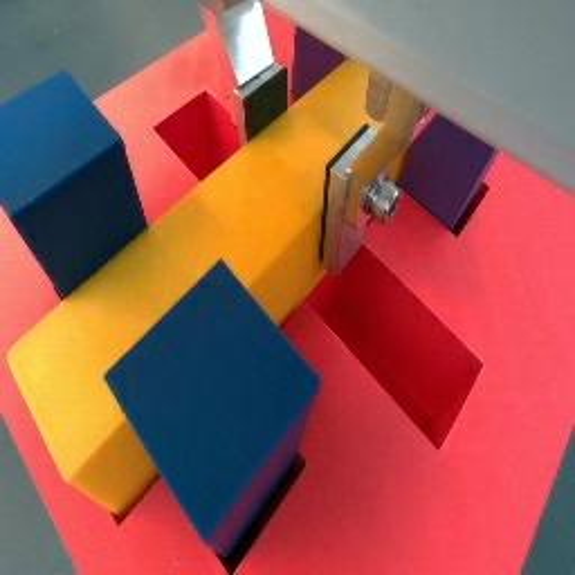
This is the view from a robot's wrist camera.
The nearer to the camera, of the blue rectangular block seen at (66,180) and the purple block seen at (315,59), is the blue rectangular block.
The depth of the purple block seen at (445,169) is 14.7 centimeters.
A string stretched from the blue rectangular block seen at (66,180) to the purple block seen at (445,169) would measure 13.8 centimeters.
